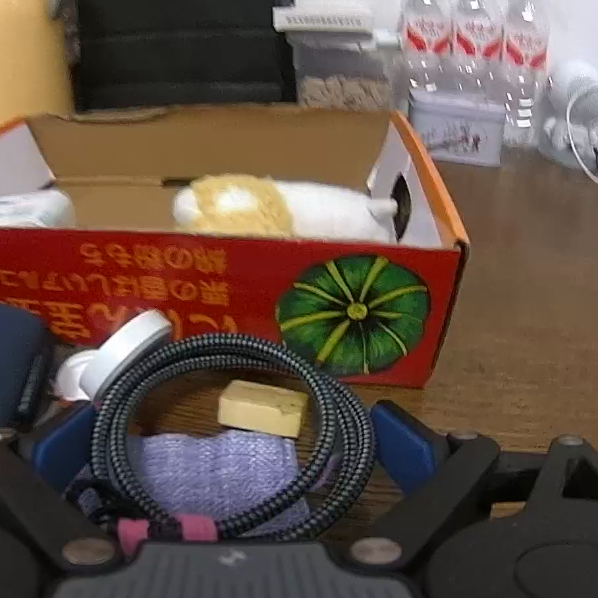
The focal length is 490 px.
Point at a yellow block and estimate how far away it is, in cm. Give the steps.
Location: (263, 406)
Edge pixels: (219, 401), (305, 416)
Apparent size = √((305 − 219)² + (416 − 401)²) = 87 px
Physical size ≈ 3.4 cm
Depth = focal length × physical size / apparent size = 490 × 3.4 / 87 = 19.1 cm
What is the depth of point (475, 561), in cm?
5.0
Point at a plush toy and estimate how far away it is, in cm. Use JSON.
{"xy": [272, 209], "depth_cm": 23.6}
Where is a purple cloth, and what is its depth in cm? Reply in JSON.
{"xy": [220, 469], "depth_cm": 16.1}
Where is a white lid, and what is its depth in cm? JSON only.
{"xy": [131, 347], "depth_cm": 14.9}
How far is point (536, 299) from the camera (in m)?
0.257
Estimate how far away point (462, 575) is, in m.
0.048
